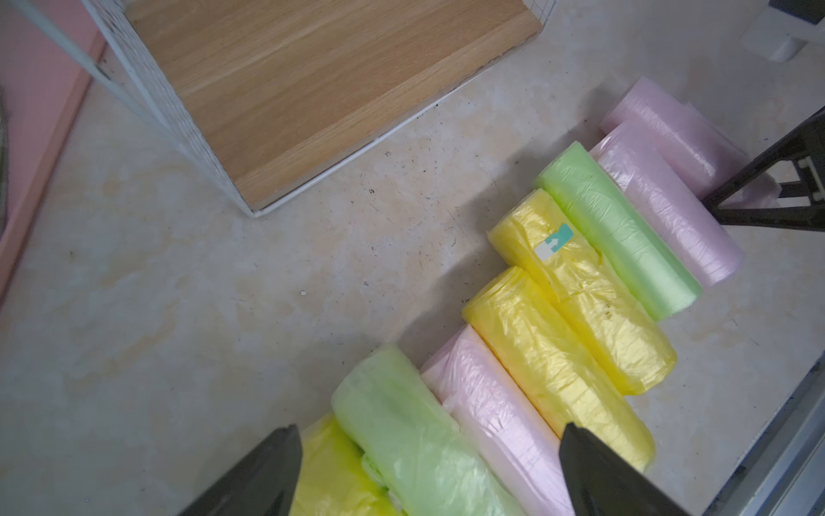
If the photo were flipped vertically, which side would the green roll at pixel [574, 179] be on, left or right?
right
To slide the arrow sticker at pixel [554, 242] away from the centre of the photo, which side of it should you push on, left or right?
left
